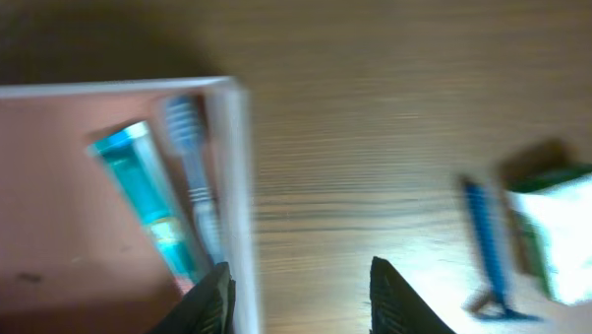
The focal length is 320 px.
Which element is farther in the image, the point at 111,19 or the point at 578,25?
the point at 578,25

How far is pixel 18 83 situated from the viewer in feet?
0.65

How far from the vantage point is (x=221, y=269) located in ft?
0.28

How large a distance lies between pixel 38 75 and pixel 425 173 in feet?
0.88

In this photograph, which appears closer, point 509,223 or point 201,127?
point 201,127

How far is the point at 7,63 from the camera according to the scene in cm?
19.7

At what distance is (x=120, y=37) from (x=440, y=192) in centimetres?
24.2

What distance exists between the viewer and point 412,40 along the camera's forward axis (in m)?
0.21

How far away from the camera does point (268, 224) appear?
229mm

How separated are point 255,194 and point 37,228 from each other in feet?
0.50

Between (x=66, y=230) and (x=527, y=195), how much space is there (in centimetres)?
31.8

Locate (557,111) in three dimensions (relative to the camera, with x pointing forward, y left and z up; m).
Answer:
(0.229, -0.186, 0.039)

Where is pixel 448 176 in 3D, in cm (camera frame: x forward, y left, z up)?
(23.2, -11.0, -0.7)

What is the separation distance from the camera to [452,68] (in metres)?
0.22

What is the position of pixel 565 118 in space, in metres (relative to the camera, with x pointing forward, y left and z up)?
(0.230, -0.194, 0.035)

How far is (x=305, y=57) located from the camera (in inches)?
8.26

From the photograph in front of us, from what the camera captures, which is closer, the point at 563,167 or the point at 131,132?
the point at 131,132

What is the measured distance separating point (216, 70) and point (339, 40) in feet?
0.27

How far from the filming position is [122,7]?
0.643 ft

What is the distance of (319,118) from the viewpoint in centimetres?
21.8

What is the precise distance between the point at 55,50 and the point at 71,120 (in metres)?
0.04
